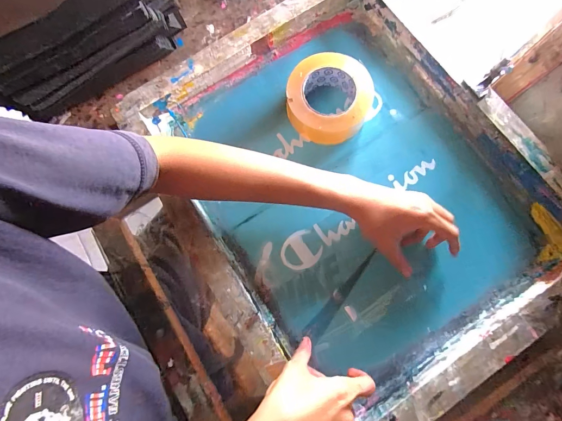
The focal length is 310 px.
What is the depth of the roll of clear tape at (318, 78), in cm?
45.8
